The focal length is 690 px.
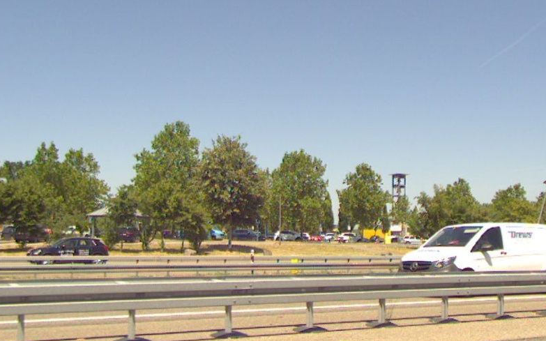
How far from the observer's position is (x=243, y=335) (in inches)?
338

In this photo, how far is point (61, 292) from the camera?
24.9 feet

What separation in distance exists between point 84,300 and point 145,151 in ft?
213

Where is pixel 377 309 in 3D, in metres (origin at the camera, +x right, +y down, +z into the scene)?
(1.80, 2.32, 11.77)

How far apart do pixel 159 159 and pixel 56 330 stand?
6341cm

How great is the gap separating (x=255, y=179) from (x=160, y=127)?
90.6 feet

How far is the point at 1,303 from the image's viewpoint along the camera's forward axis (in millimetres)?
7169

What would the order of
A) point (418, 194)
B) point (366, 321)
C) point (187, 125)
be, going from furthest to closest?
point (187, 125) > point (418, 194) > point (366, 321)

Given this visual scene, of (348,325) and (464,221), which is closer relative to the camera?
(348,325)

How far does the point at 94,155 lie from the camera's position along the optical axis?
77838 mm

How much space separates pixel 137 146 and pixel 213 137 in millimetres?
24830

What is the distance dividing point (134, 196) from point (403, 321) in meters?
36.7

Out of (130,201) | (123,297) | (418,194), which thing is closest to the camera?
(123,297)

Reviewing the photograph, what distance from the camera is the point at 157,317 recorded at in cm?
1019

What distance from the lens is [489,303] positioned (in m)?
13.1

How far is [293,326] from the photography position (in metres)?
9.44

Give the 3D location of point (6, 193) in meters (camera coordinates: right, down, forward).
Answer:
(-15.83, 1.31, 40.32)

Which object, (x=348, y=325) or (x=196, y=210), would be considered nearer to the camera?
(x=348, y=325)

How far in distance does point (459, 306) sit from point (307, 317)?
161 inches

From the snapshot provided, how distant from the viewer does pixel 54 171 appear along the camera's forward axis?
6809 centimetres

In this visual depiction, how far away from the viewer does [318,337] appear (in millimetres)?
8372

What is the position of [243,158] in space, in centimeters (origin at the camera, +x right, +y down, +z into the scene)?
(-217, -76, 4846)

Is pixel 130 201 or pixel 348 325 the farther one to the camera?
pixel 130 201
